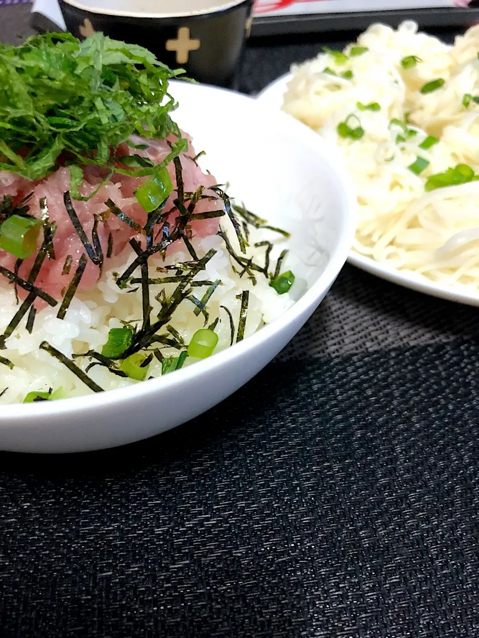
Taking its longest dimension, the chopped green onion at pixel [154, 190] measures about 1.2 centimeters.
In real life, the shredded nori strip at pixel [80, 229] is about 2.2 centimeters long.
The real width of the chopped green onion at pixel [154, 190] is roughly 0.8 centimeters.
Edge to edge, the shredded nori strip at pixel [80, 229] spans 0.2 centimeters.
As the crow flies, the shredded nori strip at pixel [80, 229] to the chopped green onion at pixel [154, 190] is 2.4 centimeters.
